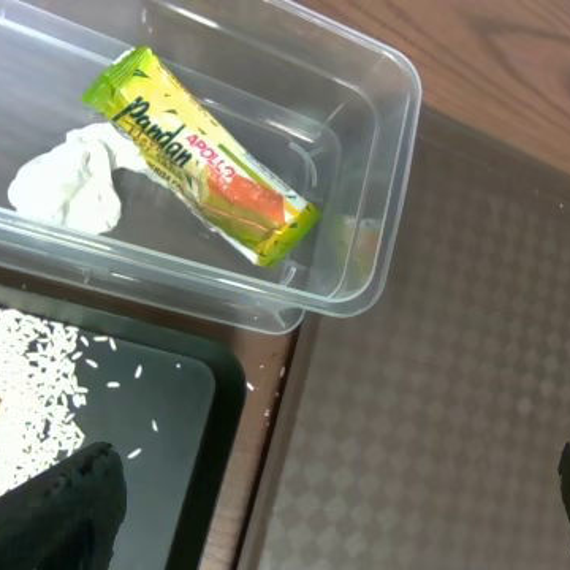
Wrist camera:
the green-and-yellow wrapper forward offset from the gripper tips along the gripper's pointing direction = 21.9 centimeters
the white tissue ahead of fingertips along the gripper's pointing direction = 17.5 centimeters
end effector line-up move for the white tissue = left: 13.2 centimeters; up: 1.0 centimeters
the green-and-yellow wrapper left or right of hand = left
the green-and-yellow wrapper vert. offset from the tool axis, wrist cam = up: 0.9 centimeters
